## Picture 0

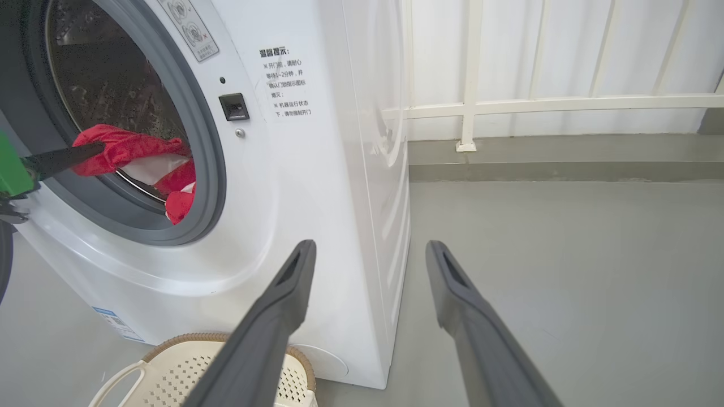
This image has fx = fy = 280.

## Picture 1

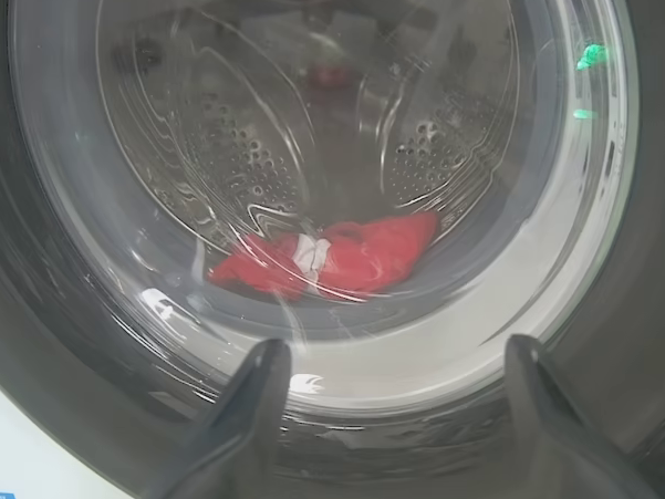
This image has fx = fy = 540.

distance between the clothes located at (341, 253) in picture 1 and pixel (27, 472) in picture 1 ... 12 in.
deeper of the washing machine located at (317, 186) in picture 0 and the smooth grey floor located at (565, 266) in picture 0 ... The smooth grey floor.
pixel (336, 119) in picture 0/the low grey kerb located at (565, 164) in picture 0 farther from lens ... The low grey kerb located at (565, 164) in picture 0.
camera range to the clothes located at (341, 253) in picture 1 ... 16 in.
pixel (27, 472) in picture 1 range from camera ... 18 in.
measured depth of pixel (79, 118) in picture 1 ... 14 in.
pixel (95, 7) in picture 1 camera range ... 13 in.
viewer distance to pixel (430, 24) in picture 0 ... 37 in.
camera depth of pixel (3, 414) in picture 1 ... 16 in.
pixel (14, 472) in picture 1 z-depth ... 18 in.
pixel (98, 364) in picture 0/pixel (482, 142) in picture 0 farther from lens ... Pixel (482, 142) in picture 0.
